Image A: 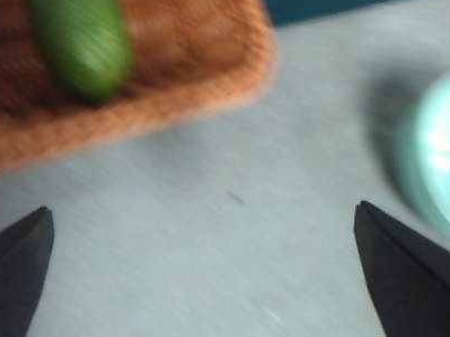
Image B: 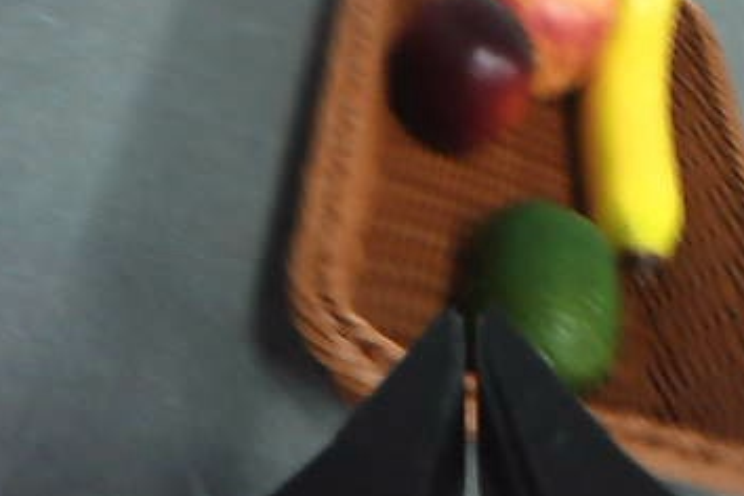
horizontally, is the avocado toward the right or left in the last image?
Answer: right
